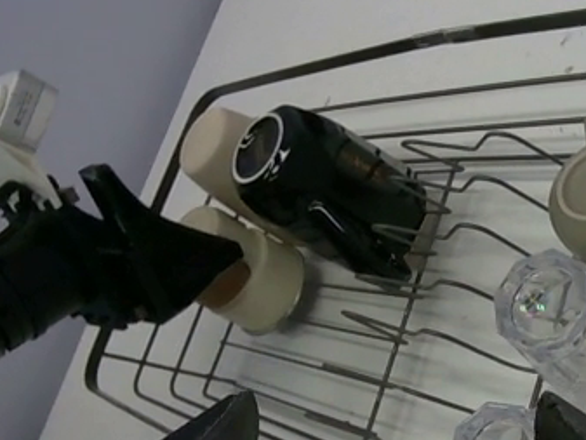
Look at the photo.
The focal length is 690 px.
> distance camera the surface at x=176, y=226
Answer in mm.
The surface at x=176, y=226 sits about 434 mm away.
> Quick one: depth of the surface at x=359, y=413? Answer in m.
Looks like 0.450 m.
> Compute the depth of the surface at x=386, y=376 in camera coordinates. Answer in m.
0.442 m.
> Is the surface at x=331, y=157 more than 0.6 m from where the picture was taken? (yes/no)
no
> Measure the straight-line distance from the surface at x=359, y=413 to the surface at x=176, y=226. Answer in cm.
It comes to 16.9 cm.
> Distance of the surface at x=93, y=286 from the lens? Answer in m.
Estimated at 0.407 m.
